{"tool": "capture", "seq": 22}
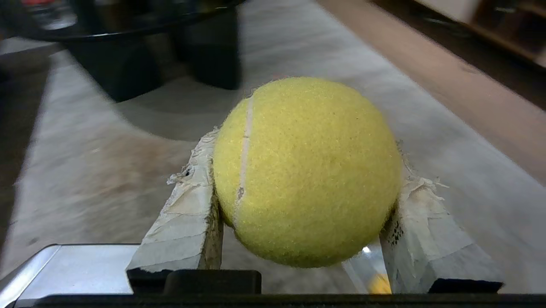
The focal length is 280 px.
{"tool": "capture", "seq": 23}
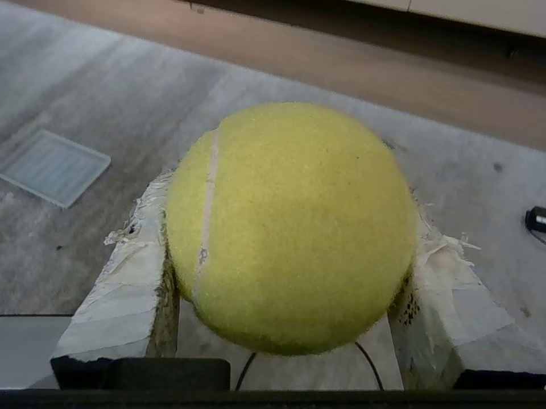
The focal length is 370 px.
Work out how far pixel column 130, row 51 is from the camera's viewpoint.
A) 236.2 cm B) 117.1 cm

B) 117.1 cm

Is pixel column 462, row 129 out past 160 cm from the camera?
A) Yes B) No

B) No

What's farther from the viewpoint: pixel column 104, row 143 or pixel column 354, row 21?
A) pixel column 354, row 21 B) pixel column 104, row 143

A) pixel column 354, row 21

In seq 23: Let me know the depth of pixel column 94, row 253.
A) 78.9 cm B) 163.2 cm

A) 78.9 cm

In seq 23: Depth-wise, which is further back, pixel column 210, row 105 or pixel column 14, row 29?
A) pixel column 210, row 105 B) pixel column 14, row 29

B) pixel column 14, row 29

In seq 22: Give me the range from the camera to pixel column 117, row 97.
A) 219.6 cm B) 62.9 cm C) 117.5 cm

C) 117.5 cm

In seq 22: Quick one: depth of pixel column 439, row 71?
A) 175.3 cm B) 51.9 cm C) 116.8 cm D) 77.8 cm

C) 116.8 cm

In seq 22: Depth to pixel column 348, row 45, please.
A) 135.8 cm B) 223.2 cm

A) 135.8 cm

